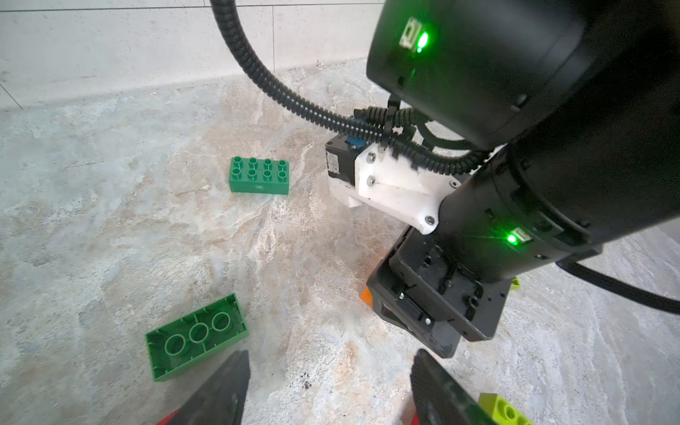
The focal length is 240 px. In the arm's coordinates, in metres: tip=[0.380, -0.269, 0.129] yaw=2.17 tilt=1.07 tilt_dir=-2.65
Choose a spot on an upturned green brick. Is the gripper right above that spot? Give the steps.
Upturned green brick: pixel (196, 336)
Going straight down, the gripper lands at: (302, 375)
Error right in the picture ≈ -0.083 m
Error up in the picture ≈ 0.023 m
Picture right, in the arm's axes = (cos(yaw), sin(yaw)) = (cos(2.17), sin(2.17)) = (-0.564, 0.826)
Picture up, in the arm's axes = (-sin(yaw), cos(yaw)) = (-0.826, -0.564)
Move = error right × picture right + error up × picture up = -0.083 × (-0.564, 0.826) + 0.023 × (-0.826, -0.564) = (0.028, -0.082) m
New position = tip + move = (0.380, -0.269) + (0.028, -0.082) = (0.408, -0.351) m
Length of the move = √(0.028² + (-0.082)²) = 0.087 m
Lined up (within 0.02 m)? 0.087 ≥ 0.02, so no
